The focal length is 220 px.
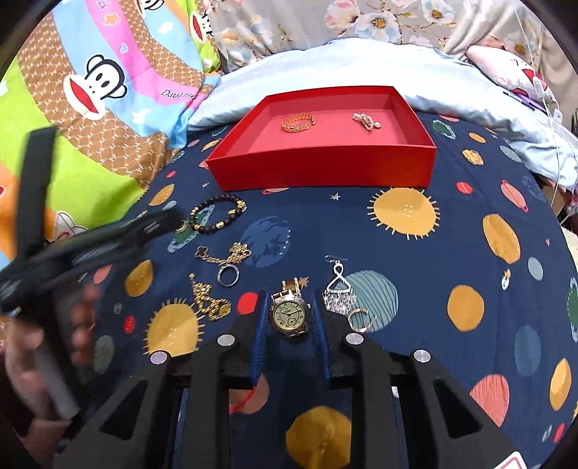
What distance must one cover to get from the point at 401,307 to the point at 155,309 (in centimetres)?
21.2

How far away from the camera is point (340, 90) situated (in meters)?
0.32

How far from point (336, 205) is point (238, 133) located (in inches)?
7.25

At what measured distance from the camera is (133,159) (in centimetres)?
35.2

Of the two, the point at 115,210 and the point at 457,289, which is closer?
the point at 457,289

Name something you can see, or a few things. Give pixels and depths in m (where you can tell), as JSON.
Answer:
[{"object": "silver drop earring", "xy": [337, 287], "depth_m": 0.159}, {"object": "silver ring", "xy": [226, 265]}, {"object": "gold bangle", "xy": [297, 123]}, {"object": "pearl strand", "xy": [366, 121]}, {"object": "red tray", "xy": [324, 170], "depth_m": 0.209}, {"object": "crumpled gold chain", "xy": [210, 301]}]

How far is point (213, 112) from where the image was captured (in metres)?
0.41

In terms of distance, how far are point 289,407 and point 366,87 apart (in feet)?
1.45

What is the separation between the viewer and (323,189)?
22.3 cm

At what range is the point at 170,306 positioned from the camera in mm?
180

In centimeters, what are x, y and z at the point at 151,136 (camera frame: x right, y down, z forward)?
(-31.3, -24.0, 39.5)

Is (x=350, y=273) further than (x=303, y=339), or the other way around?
(x=350, y=273)

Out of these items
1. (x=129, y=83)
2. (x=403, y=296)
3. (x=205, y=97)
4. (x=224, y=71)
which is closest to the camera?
(x=403, y=296)

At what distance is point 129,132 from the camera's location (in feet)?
1.22

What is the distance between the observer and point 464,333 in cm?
11.0

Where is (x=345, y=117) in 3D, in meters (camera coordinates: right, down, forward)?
(0.093, -0.213, 0.329)

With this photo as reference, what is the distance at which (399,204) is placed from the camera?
0.19 m

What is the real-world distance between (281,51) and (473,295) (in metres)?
1.25
